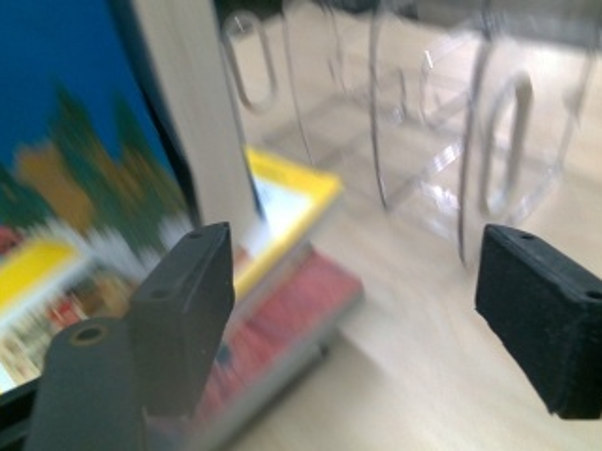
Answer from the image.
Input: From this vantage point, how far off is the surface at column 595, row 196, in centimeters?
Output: around 28cm
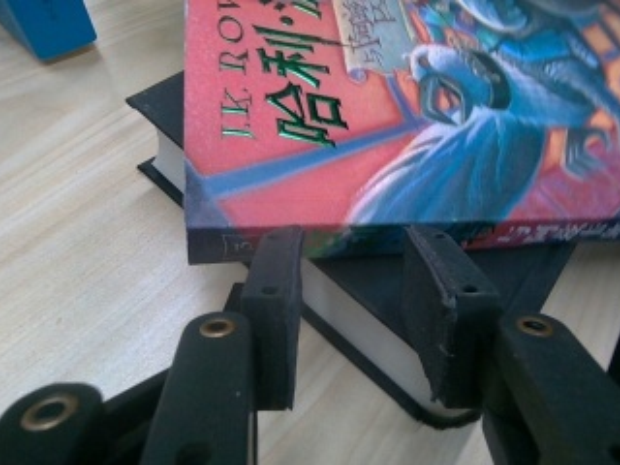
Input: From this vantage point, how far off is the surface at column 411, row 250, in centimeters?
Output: around 9cm
